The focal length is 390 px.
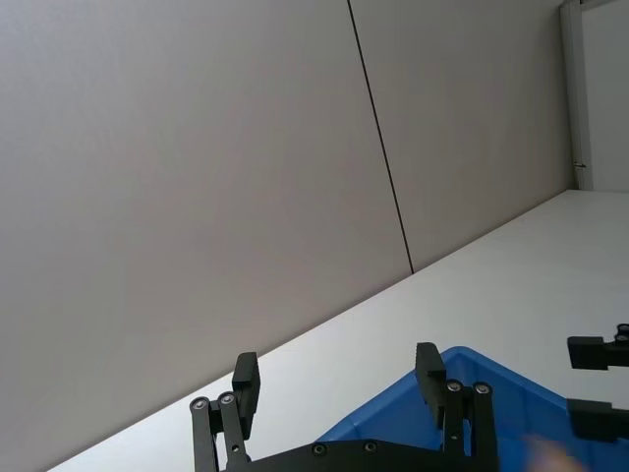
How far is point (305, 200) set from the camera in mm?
546

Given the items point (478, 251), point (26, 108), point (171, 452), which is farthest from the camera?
point (478, 251)

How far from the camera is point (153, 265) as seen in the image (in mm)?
466

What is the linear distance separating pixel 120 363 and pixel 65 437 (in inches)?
3.95

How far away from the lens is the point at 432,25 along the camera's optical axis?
592 millimetres

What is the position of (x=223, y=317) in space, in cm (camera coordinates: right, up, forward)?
(-12.4, -11.6, 51.6)

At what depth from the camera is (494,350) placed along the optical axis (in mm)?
429

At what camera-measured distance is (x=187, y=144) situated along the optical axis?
1.522 ft

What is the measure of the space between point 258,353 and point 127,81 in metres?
0.384

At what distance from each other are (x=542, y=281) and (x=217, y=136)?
1.545ft

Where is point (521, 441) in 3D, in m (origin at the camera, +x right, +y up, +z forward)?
(0.168, -0.172, 0.314)

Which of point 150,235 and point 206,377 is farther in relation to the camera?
point 206,377

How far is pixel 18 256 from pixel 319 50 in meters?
0.435

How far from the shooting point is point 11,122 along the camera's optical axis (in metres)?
0.386

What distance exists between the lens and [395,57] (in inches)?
22.66

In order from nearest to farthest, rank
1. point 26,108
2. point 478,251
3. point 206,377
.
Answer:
point 26,108 < point 206,377 < point 478,251

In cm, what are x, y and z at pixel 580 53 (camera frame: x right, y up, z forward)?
(46.0, 30.8, 66.8)

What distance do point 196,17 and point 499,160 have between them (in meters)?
0.550

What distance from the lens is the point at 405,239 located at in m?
0.641

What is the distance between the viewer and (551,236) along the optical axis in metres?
0.631

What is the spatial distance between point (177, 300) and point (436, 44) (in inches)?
21.13

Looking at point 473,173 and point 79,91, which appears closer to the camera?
point 79,91

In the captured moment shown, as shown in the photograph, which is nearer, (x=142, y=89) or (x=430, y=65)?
(x=142, y=89)
